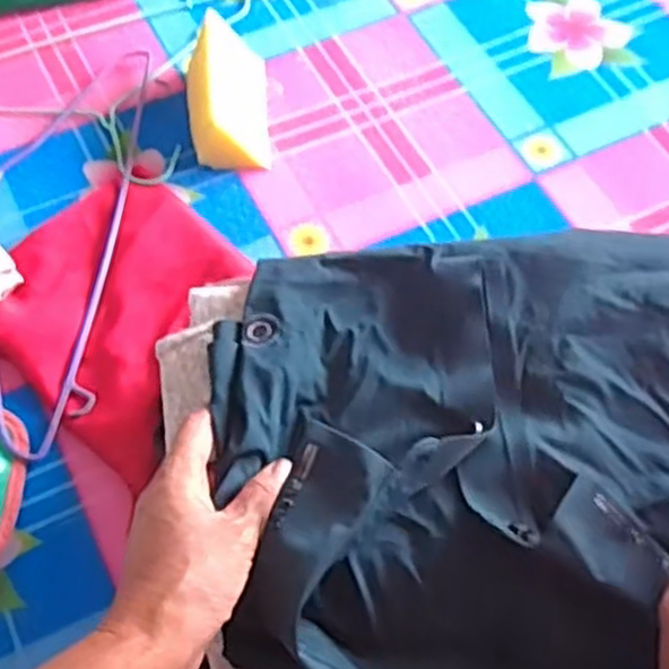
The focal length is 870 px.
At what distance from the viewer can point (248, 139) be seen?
0.800 m

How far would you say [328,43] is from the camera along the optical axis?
0.894m

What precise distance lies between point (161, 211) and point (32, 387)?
19.1 cm

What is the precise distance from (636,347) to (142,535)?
269mm

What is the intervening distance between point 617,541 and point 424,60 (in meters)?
0.599

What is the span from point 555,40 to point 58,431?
2.088 feet

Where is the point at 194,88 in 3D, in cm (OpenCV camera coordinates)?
(-13.5, -23.7, 81.4)

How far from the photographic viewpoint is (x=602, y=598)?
44.3cm

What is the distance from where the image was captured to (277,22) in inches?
35.08

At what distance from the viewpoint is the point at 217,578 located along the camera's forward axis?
1.279 feet

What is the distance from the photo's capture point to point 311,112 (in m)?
0.850

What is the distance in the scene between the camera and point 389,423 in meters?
0.464

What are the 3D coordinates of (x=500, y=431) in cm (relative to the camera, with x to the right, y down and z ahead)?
(8.0, 4.8, 45.7)

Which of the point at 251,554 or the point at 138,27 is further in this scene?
the point at 138,27

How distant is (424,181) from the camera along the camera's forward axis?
32.54 inches

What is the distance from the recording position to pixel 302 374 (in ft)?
1.562

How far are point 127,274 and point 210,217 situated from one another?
10.0cm

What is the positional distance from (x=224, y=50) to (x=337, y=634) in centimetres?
57.3

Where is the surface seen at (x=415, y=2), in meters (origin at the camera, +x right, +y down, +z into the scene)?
(0.082, -0.352, 0.929)

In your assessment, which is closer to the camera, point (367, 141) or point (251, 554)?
point (251, 554)
